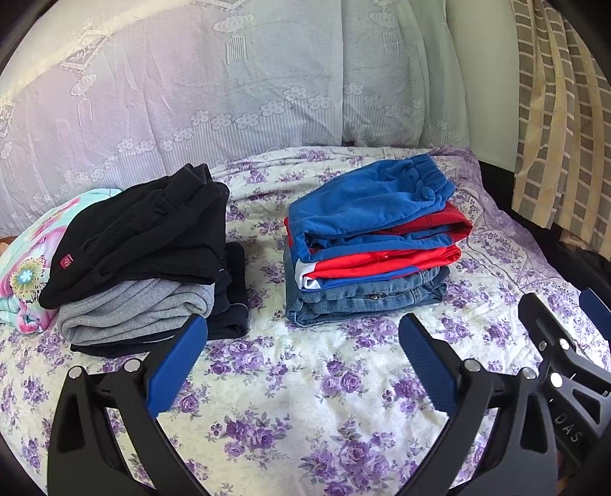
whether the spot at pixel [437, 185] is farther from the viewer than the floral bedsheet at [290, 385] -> yes
